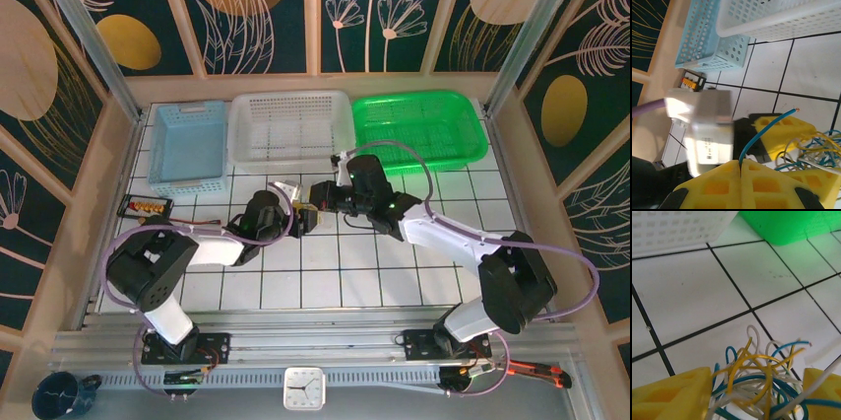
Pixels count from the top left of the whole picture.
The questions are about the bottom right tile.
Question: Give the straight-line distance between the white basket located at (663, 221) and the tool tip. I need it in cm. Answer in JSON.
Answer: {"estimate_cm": 15.0}

